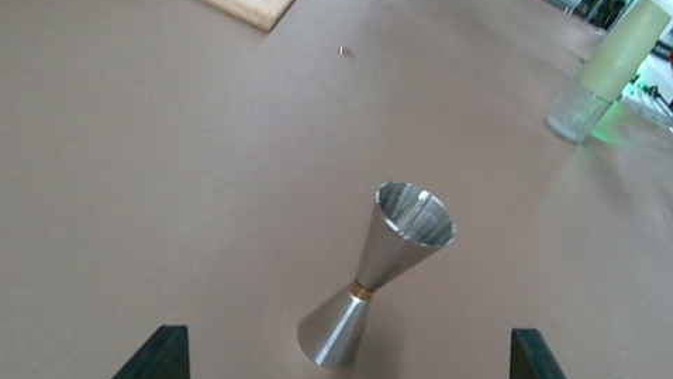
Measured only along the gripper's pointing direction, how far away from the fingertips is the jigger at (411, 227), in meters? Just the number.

0.137

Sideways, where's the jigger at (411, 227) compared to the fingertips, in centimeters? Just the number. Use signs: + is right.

2.4

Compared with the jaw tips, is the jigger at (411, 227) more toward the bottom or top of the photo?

top

